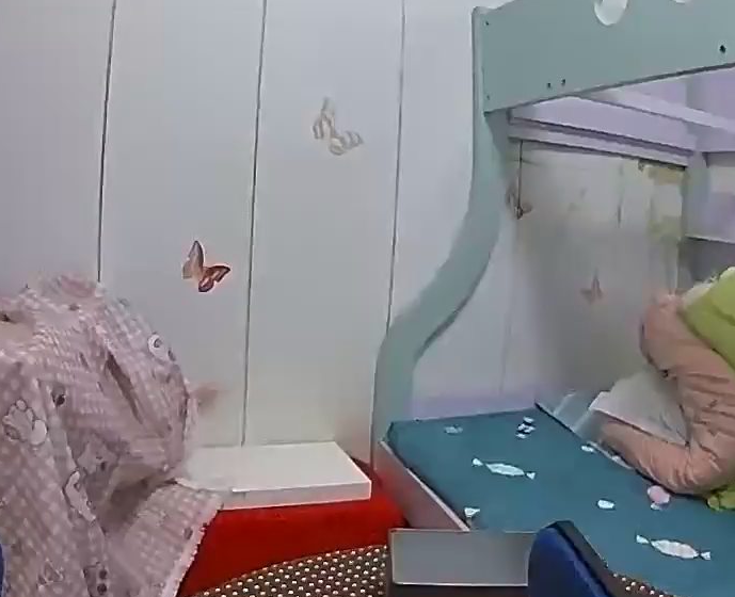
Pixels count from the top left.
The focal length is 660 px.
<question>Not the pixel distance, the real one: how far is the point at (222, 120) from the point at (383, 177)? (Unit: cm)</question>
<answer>Around 46.8 centimetres</answer>
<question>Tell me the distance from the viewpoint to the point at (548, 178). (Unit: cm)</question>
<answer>Around 197.0 centimetres</answer>
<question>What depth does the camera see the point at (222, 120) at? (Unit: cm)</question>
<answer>Around 164.2 centimetres</answer>
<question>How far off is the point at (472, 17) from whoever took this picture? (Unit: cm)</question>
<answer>Around 183.2 centimetres</answer>
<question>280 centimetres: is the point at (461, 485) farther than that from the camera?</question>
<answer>Nope</answer>
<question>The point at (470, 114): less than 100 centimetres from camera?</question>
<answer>Nope</answer>
